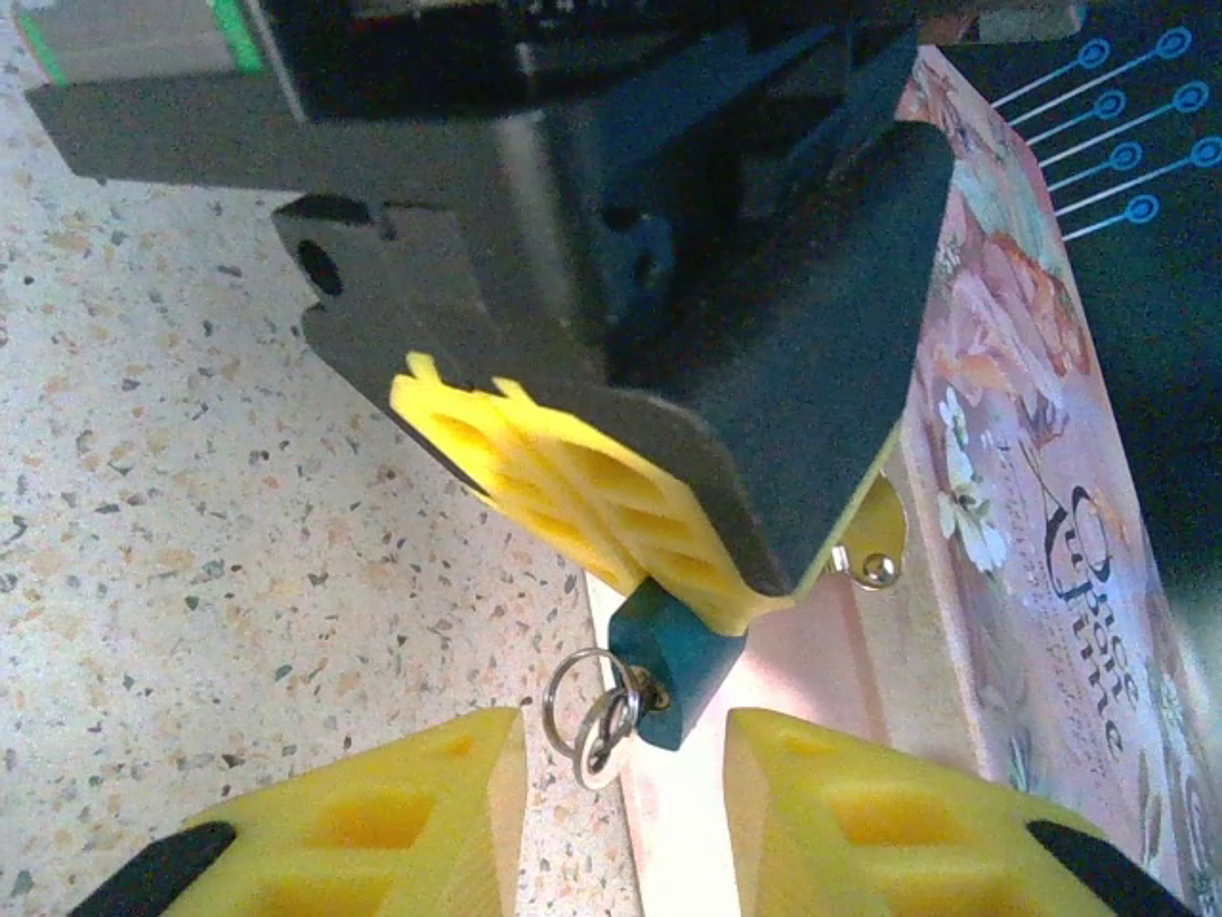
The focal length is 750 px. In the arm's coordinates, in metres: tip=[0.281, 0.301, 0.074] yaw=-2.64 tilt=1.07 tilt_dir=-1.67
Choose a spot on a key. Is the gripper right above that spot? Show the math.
Key: at (611, 723)
Where the gripper would land: (577, 744)
Error right in the picture ≈ 0.005 m
Error up in the picture ≈ 0.003 m
Picture right, in the arm's axes = (cos(yaw), sin(yaw)) = (cos(-2.64), sin(-2.64)) = (-0.877, -0.481)
Picture up, in the arm's axes = (-sin(yaw), cos(yaw)) = (0.481, -0.877)
Move = error right × picture right + error up × picture up = 0.005 × (-0.877, -0.481) + 0.003 × (0.481, -0.877) = (-0.003, -0.005) m
Goal = tip + move = (0.281, 0.301) + (-0.003, -0.005) = (0.278, 0.296) m
Distance to move = √((-0.003)² + (-0.005)²) = 0.006 m
Lined up (within 0.02 m)? 0.006 < 0.02, so yes
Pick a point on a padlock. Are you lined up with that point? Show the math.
Padlock: at (673, 652)
Where the gripper would land: (577, 744)
Error right in the picture ≈ 0.005 m
Error up in the picture ≈ 0.012 m
Picture right, in the arm's axes = (cos(yaw), sin(yaw)) = (cos(-2.64), sin(-2.64)) = (-0.877, -0.481)
Picture up, in the arm's axes = (-sin(yaw), cos(yaw)) = (0.481, -0.877)
Move = error right × picture right + error up × picture up = 0.005 × (-0.877, -0.481) + 0.012 × (0.481, -0.877) = (0.001, -0.013) m
Goal = tip + move = (0.281, 0.301) + (0.001, -0.013) = (0.282, 0.288) m
Distance to move = √(0.001² + (-0.013)²) = 0.013 m
Lined up (within 0.02 m)? 0.013 < 0.02, so yes
